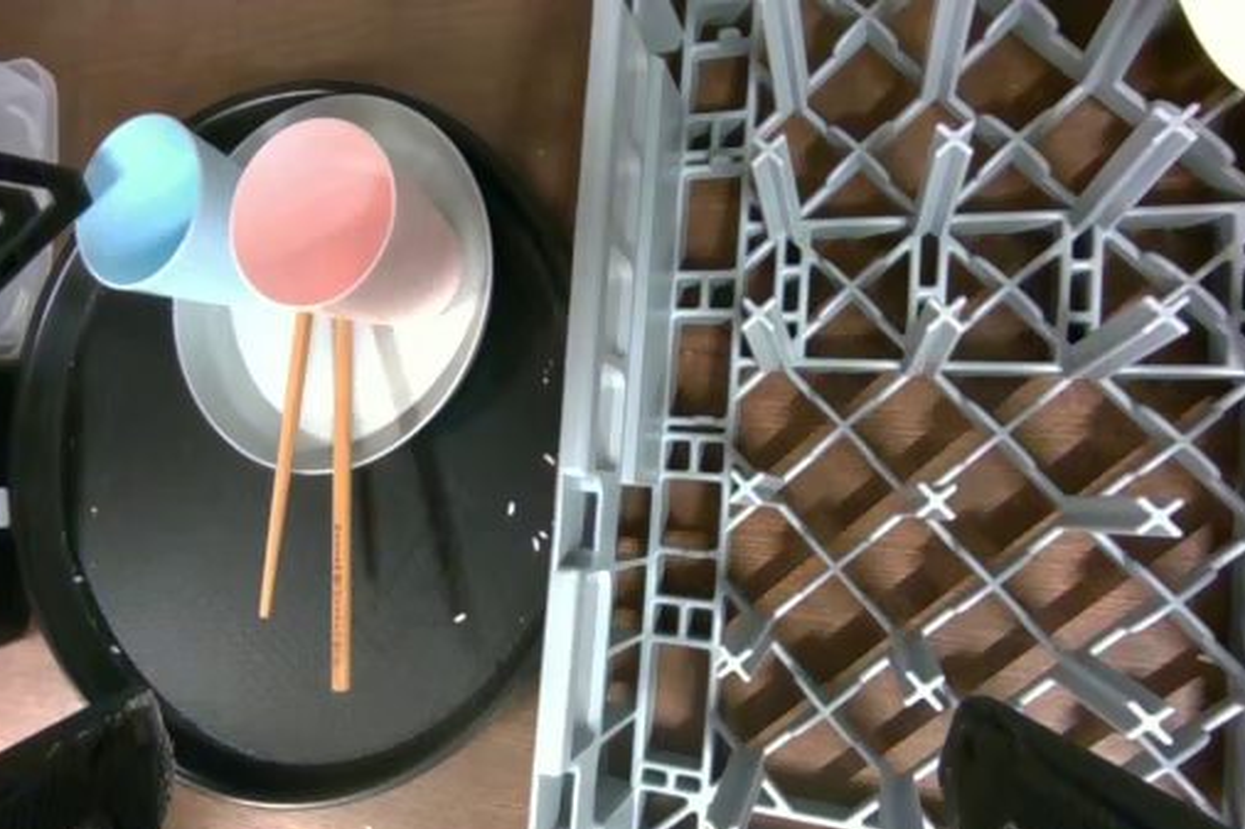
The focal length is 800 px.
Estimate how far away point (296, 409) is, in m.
0.39
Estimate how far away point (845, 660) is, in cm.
31.2
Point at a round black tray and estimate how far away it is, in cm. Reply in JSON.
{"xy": [139, 512], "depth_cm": 45.0}
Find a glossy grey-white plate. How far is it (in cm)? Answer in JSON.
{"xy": [232, 343], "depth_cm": 42.9}
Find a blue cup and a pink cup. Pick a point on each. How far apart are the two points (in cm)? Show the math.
Blue cup: pixel (161, 175), depth: about 37.6 cm
Pink cup: pixel (340, 234), depth: about 34.3 cm
Gap in the image plane: about 10.1 cm
Depth gap = 37.6 - 34.3 = 3.3 cm
Total distance = sqrt(gap in the image plane^2 + depth gap^2) = sqrt(10.1^2 + 3.3^2) = 10.6 cm
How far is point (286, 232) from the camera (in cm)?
33.5
